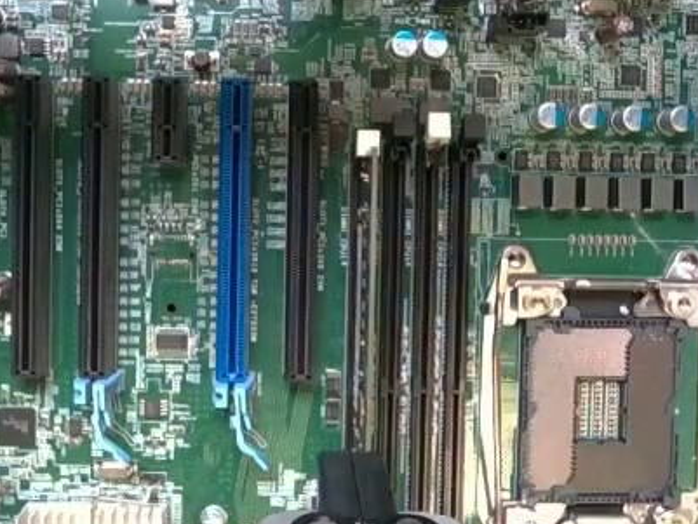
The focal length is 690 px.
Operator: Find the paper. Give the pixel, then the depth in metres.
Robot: I can't spot any paper.
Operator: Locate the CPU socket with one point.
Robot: (599, 406)
